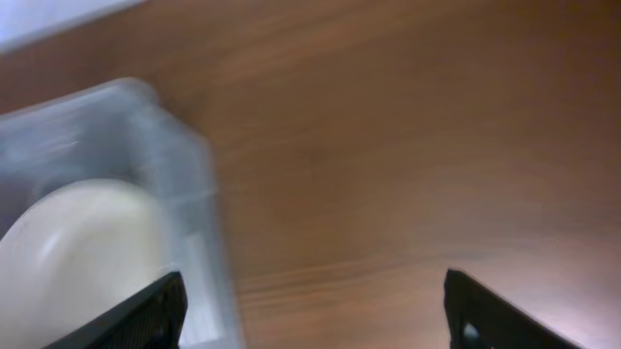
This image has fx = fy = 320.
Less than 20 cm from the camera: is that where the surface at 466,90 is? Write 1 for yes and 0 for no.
0
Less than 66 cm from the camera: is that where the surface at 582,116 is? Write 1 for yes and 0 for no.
1
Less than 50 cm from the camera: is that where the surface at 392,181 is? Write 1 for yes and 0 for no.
1
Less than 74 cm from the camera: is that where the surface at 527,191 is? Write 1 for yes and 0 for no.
1
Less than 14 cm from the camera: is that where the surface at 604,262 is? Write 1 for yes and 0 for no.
0
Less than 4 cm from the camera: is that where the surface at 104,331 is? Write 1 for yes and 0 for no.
0
